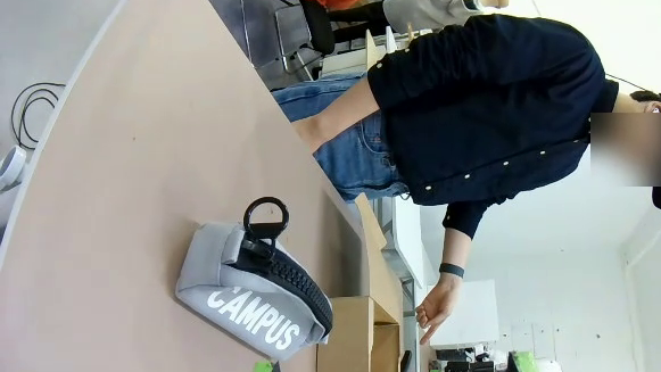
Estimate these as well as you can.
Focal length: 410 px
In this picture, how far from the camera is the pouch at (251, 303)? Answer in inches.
16 inches.
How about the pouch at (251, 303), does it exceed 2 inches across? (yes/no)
Yes.
